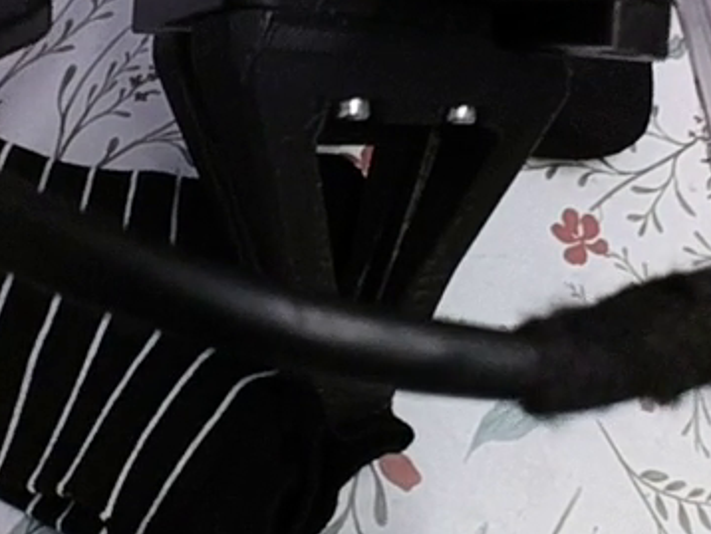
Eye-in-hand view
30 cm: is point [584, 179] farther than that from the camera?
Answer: No.
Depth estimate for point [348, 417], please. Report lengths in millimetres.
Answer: Roughly 131 mm from the viewpoint.
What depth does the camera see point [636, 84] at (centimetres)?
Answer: Roughly 21.0 cm from the viewpoint.
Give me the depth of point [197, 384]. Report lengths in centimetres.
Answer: Close to 13.3 cm.
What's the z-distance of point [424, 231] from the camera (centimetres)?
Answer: Roughly 12.6 cm.
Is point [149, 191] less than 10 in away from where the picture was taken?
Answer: Yes.
